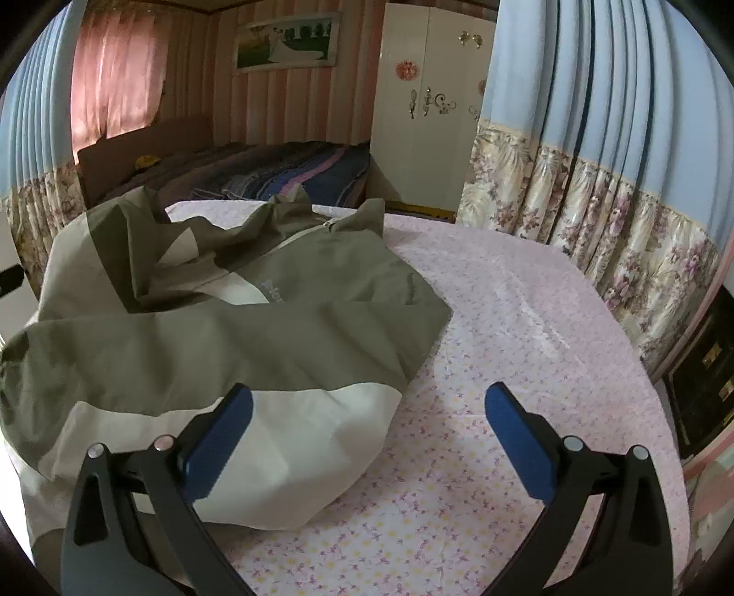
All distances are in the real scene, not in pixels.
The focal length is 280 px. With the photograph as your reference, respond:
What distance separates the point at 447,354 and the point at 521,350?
9.5cm

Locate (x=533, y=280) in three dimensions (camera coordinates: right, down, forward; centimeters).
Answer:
(27.7, -3.4, 41.7)

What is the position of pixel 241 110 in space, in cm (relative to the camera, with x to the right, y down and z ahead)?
(-156.4, -235.0, 265.3)

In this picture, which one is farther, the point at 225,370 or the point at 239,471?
the point at 225,370

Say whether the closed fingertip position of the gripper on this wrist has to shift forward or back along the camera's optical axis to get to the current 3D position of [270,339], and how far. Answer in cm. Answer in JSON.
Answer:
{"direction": "forward", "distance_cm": 6.7}

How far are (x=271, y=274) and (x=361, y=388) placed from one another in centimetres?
21.4

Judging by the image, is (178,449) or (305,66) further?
(305,66)

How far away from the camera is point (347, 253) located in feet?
1.186

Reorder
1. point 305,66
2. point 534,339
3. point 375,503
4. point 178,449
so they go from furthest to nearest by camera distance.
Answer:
point 305,66, point 534,339, point 375,503, point 178,449

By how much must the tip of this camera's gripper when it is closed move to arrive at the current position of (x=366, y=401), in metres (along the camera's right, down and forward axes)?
(-0.002, 0.025, 0.035)

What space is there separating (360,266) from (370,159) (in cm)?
232.0

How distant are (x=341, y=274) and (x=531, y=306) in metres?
0.269

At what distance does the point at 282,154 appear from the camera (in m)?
2.147

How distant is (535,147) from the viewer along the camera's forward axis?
46.1 cm

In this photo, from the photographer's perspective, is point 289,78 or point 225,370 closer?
point 225,370

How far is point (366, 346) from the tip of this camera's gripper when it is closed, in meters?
0.102

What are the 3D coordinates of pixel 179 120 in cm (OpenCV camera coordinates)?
(-216.9, -207.3, 219.6)

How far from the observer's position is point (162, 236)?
10.47 inches

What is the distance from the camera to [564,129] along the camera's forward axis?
1.324 feet

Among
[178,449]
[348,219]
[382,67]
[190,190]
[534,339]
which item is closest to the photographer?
[178,449]

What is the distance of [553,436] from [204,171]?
7.434 feet

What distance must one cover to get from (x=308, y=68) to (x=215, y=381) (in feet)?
11.439

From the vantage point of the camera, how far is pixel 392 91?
2017mm

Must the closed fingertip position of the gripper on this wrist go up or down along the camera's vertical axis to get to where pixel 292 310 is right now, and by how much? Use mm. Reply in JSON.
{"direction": "up", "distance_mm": 28}

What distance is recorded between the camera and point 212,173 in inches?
62.31

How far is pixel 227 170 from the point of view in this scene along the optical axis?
1.634 metres

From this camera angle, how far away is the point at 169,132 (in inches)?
83.17
